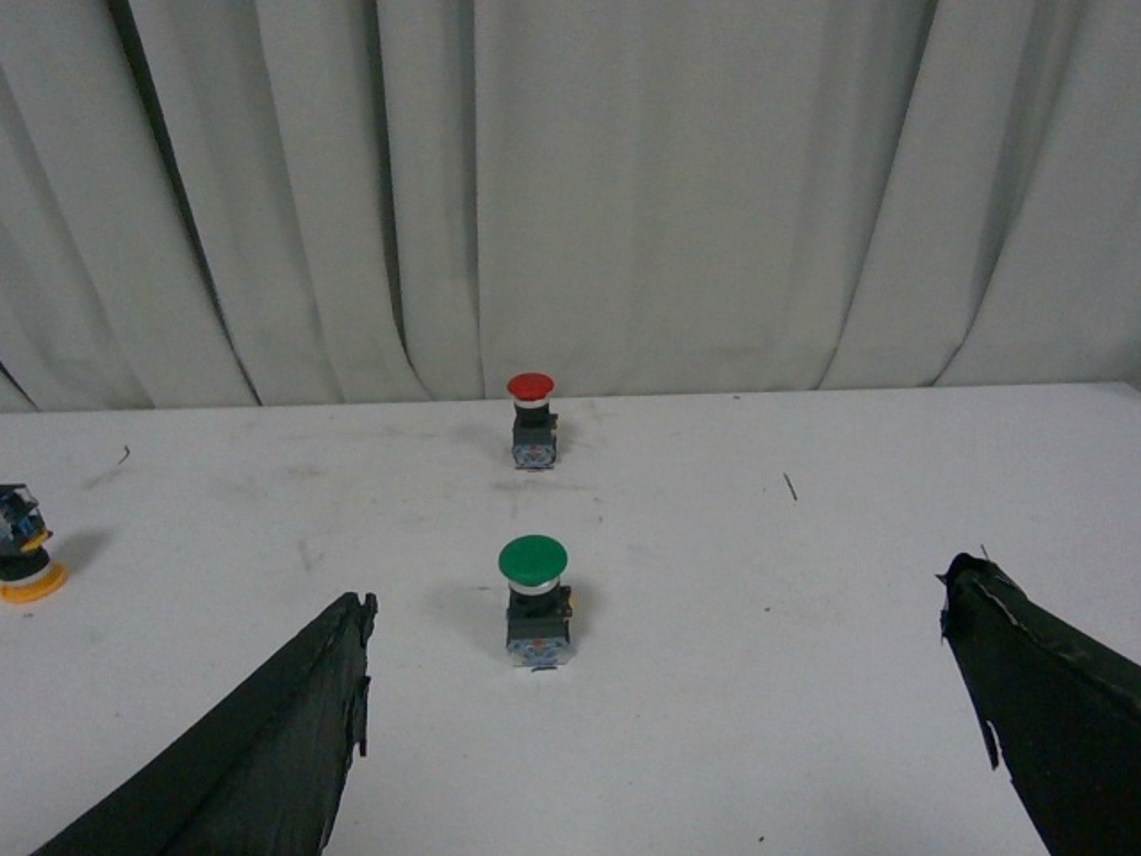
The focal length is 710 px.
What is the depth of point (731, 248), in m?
0.619
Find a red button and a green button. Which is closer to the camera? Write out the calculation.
Red button: pixel (528, 387), depth ~ 57.8 cm
Green button: pixel (532, 560), depth ~ 39.7 cm
Comparison: 39.7 < 57.8
Closer to the camera: green button
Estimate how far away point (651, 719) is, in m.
0.395
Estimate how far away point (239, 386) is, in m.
0.706
